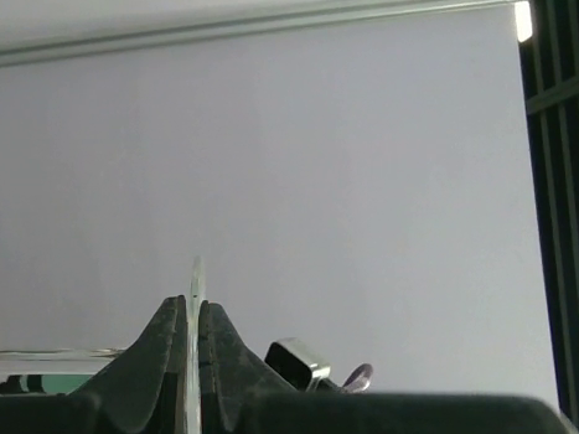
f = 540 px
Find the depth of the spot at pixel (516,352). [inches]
35.1
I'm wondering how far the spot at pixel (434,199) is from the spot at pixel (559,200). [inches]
83.4
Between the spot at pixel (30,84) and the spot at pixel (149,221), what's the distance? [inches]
11.8
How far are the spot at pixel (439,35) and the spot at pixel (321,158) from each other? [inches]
10.5
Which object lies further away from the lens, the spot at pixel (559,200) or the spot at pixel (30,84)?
spot at pixel (559,200)
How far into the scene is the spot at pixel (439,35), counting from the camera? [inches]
35.5
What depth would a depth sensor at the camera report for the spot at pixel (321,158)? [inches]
34.4
